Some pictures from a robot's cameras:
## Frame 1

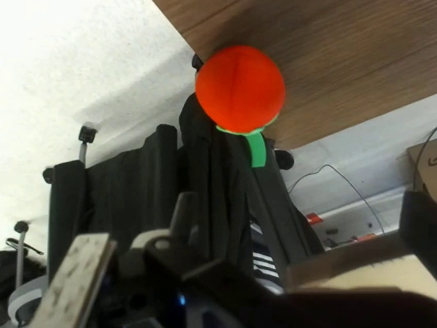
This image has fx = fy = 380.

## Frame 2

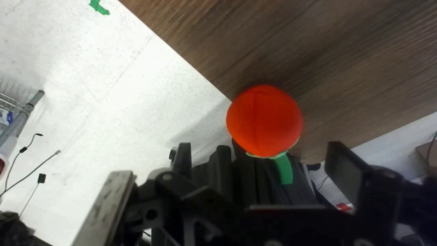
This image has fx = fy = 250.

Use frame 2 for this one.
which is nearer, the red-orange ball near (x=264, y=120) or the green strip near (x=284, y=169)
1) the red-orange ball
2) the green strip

1)

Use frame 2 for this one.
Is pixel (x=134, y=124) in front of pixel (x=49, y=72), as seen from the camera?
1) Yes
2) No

2)

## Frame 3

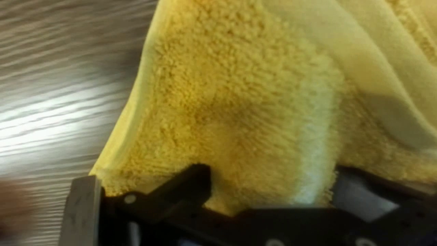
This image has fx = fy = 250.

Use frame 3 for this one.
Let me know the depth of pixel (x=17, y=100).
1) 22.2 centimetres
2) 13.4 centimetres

2)

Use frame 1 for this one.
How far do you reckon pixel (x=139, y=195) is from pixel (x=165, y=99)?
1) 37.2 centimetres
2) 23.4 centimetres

1)

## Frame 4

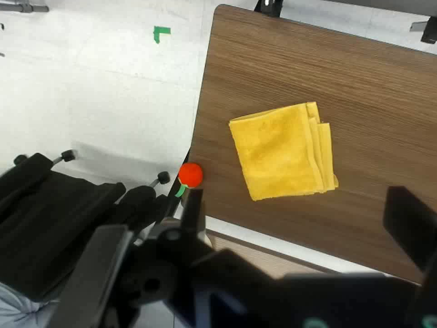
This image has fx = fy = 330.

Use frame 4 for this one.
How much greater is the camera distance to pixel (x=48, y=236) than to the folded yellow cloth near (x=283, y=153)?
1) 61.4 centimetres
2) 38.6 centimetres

1)

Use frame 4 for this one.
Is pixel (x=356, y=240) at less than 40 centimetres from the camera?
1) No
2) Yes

1)

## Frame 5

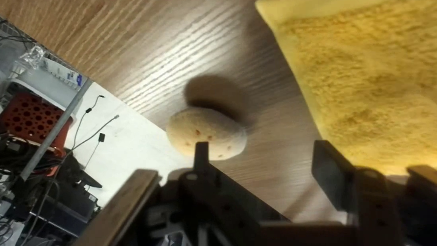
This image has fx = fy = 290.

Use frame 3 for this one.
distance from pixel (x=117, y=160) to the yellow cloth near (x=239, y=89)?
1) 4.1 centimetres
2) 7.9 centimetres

2)

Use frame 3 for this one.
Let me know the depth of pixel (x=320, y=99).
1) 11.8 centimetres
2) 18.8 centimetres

1)

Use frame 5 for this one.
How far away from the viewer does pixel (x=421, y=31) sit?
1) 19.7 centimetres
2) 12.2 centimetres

2)

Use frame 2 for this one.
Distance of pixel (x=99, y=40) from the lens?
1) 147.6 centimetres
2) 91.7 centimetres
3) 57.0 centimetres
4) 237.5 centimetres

2)

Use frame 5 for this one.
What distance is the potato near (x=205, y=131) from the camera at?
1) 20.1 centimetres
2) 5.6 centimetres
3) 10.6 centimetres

1)

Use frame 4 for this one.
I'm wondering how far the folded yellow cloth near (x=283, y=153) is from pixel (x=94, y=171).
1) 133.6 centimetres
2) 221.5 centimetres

1)

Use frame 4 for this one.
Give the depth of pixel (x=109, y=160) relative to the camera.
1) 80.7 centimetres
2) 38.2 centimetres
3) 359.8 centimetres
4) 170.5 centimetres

4)

